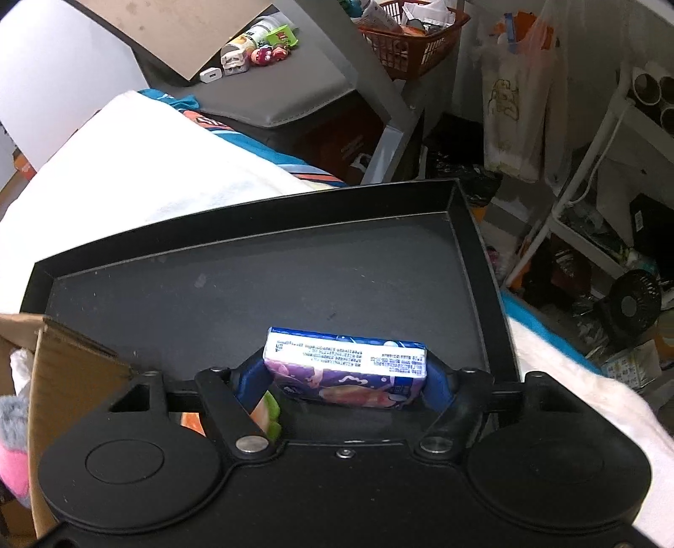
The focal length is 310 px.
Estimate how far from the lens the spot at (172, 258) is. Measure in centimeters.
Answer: 23.1 cm.
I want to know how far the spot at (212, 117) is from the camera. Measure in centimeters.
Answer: 39.3 cm.
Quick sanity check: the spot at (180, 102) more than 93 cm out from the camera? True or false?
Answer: False.
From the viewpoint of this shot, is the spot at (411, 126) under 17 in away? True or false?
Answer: False.
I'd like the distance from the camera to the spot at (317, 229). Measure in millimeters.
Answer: 228 mm.
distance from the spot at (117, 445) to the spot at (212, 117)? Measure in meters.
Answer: 0.467 m.
